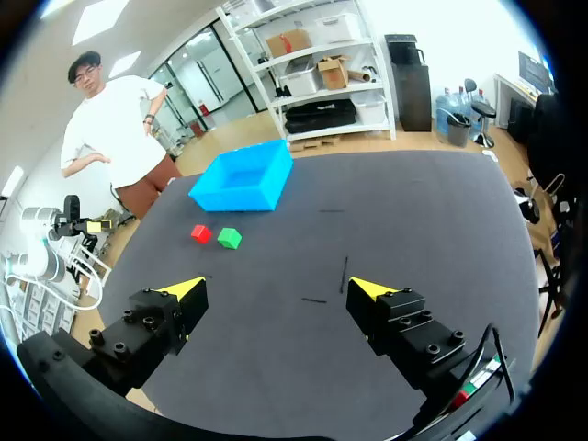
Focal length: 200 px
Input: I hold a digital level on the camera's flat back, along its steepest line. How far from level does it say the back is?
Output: 43°
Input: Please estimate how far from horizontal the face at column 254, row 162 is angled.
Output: 85°
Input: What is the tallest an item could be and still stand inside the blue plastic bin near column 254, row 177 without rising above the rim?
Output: 7.2 cm
